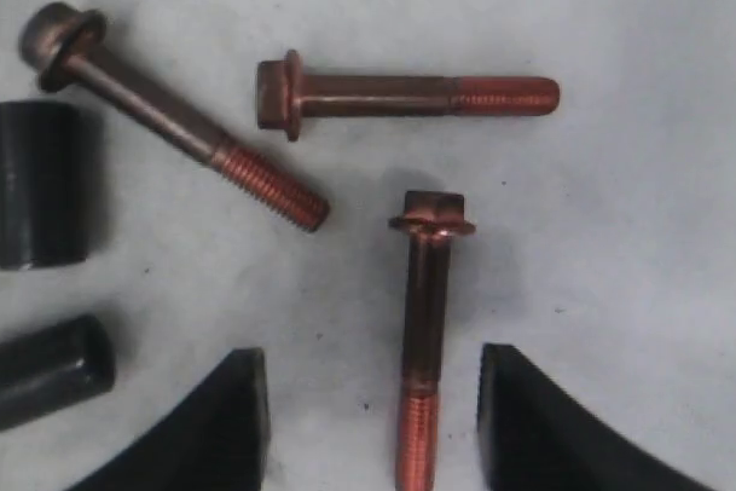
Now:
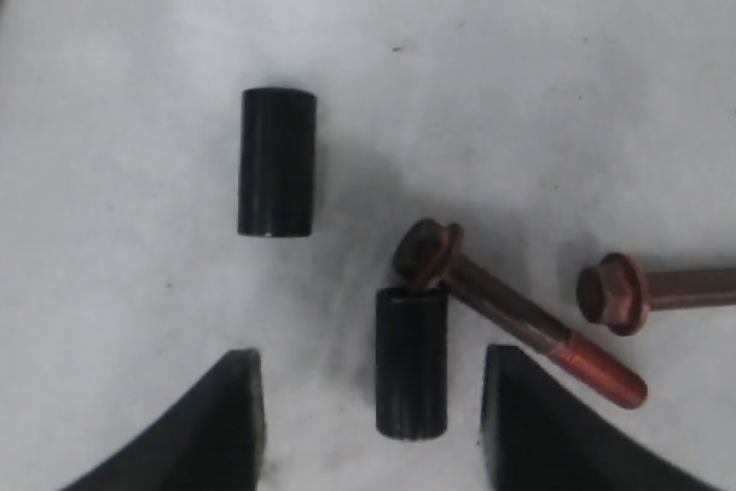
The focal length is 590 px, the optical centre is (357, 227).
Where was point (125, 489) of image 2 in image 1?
on the gripper
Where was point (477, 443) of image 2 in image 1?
[142, 274]
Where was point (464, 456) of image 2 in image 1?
[126, 289]
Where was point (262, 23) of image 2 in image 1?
out of view
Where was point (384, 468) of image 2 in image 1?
[27, 301]
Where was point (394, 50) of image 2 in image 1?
out of view
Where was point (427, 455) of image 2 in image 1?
[80, 287]
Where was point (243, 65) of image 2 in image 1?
out of view
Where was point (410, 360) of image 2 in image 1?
[18, 153]
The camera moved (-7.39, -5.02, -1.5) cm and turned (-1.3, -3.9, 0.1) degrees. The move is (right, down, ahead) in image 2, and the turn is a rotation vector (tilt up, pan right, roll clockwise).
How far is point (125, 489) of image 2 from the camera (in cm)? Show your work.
In image 1: it moves with the camera, so can't triangulate
Depth by eye ≈ 7.1 cm
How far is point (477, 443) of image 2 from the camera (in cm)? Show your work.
In image 1: (142, 274)
Lens distortion: small
Without the rotation = (142, 274) rotated by (1.3, 3.9, -0.1) degrees = (187, 260)
Disparity in x = 187 - 477 = -290 px
Pixels from centre = 187 - 357 = -170 px
Depth = (focal length × move right - pixels from centre × move ahead) / disparity = (590 × (-7.39) - (-170) × (-1.5)) / (-290) = (-4360.1 - 255) / (-290) = -4615.1 / (-290) = 15.9 cm
